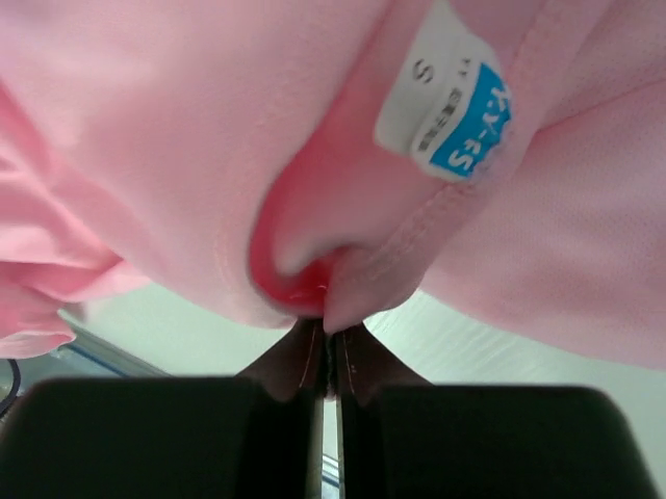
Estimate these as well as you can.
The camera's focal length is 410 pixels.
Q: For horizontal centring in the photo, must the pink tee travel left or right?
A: Right.
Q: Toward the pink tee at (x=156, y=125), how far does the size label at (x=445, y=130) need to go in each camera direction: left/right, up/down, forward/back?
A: Left by 80 mm, up by 12 mm, forward by 34 mm.
